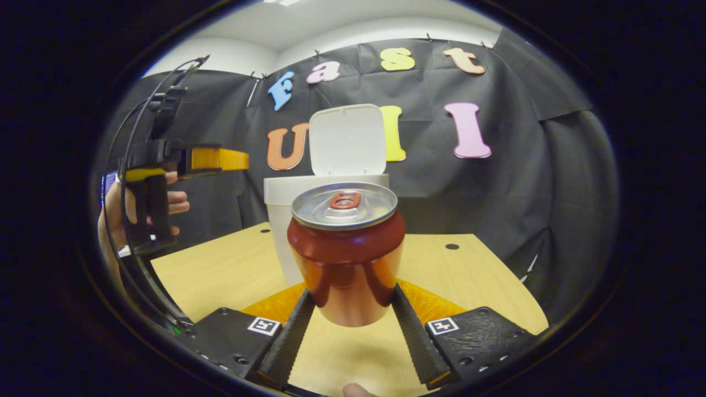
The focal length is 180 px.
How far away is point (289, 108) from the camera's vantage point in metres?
0.89

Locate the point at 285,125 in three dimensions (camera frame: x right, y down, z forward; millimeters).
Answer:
(-416, -537, 899)

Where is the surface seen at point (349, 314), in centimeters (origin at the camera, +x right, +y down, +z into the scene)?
(-0.3, 8.6, 9.9)

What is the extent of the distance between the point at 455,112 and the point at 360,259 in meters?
0.80

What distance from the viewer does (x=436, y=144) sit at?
625mm

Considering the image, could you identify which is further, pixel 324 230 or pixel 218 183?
pixel 218 183

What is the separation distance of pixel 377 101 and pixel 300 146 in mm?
481

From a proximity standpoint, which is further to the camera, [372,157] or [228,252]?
[228,252]

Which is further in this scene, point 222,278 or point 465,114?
point 465,114

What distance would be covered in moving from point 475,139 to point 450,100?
0.24 m

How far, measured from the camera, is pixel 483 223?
1.969 ft

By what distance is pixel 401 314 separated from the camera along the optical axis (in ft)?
0.31

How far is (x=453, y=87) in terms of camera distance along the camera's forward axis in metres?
0.54

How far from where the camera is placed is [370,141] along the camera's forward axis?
379mm

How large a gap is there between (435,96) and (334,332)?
98.2 cm

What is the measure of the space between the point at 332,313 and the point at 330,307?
0.45 inches

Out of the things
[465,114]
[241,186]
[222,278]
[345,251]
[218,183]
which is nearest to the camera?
[345,251]

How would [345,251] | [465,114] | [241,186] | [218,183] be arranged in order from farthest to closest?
[241,186] → [218,183] → [465,114] → [345,251]

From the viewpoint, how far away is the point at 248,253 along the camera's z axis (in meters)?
0.55

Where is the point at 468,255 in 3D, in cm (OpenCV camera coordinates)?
(37.8, 18.9, 47.2)

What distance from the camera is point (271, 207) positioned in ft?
0.86

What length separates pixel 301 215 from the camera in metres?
0.08

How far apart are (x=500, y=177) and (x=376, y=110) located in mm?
591
